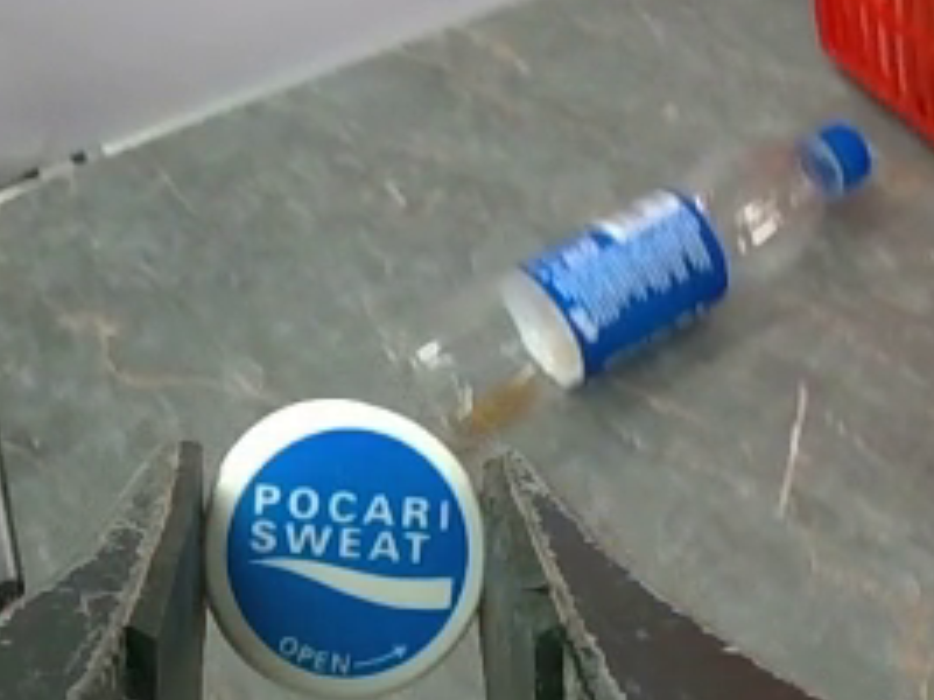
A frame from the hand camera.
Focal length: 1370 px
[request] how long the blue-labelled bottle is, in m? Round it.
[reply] approximately 0.23 meters
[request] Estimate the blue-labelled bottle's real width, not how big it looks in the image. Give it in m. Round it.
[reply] approximately 0.05 meters
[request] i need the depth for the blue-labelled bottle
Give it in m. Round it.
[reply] approximately 0.56 meters
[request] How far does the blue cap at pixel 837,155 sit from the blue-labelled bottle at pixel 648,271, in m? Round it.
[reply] approximately 0.12 meters
